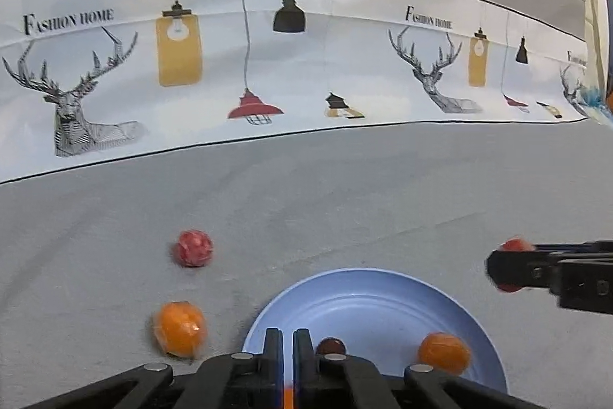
Query: Would the loose red fruit make it through a 2 in-wide passage?
[1] No [2] Yes
Result: [2] Yes
Query: What's the distance from my viewpoint to the blue plate?
[1] 3 in [2] 13 in [3] 6 in [4] 2 in
Result: [2] 13 in
Query: Looking at this photo, what's the depth of the loose red fruit?
[1] 8 in [2] 13 in
Result: [2] 13 in
